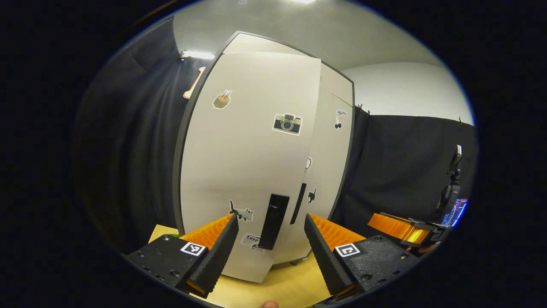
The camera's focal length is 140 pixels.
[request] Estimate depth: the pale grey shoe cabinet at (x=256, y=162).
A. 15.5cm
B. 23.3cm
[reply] B
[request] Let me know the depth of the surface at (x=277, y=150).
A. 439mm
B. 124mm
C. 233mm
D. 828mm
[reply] C
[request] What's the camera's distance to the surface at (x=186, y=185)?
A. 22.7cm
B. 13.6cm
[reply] A
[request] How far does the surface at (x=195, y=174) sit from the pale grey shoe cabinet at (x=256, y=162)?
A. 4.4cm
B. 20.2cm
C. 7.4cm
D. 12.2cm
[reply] D
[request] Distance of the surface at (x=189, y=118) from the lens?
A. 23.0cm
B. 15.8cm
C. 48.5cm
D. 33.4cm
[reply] A
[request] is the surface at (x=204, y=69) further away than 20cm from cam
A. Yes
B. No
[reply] A
